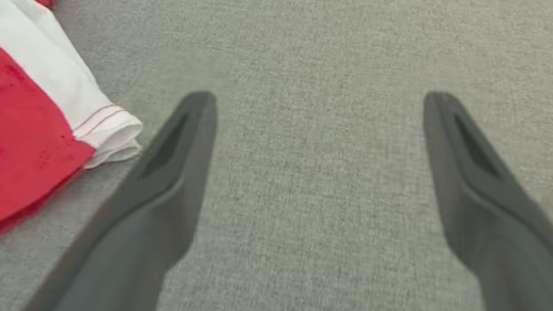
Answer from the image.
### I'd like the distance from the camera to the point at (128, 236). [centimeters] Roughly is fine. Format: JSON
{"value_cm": 8}

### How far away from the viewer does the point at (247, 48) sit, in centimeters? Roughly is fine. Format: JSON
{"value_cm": 27}

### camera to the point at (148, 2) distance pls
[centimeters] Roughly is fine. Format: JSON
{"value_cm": 30}

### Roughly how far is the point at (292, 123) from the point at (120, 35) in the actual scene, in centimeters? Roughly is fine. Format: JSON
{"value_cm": 11}

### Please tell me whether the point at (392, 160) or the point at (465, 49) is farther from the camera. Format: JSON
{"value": "point at (465, 49)"}

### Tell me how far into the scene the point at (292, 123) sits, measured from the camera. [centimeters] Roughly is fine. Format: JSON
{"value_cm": 23}

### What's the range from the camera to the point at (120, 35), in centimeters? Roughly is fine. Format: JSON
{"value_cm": 27}

